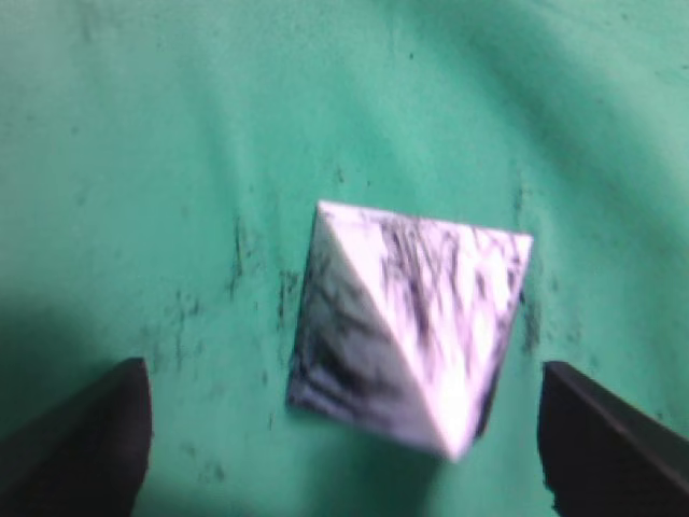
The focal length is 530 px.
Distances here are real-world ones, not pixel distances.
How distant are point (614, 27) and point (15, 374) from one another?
19.9 centimetres

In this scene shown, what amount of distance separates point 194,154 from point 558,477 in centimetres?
11.9

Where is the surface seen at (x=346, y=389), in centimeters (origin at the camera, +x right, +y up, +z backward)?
(0.0, -3.8, -13.5)

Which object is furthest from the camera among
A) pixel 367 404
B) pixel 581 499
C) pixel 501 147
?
pixel 501 147

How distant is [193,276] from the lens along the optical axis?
15.5 cm

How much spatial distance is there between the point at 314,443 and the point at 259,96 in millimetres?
107

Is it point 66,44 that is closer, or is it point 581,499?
point 581,499

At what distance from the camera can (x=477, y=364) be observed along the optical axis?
0.125 meters

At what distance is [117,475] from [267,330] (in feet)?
0.210

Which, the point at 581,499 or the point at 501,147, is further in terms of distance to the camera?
the point at 501,147

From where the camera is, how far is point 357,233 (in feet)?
0.466

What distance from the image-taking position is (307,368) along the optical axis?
0.497ft

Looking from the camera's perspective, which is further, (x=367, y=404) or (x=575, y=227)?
(x=575, y=227)

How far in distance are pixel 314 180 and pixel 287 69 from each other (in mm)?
31

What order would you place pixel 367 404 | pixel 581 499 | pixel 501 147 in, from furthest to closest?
pixel 501 147 > pixel 367 404 > pixel 581 499

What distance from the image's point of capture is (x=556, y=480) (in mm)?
110

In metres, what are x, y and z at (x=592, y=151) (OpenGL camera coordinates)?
(0.072, 0.026, -0.155)

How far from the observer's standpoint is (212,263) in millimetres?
154

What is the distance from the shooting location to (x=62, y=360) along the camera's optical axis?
0.157 meters

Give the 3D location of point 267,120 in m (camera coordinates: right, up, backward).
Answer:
(-0.022, 0.033, -0.148)

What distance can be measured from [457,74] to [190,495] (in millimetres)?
151

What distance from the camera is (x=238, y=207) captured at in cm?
15.2

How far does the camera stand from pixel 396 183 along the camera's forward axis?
153 mm
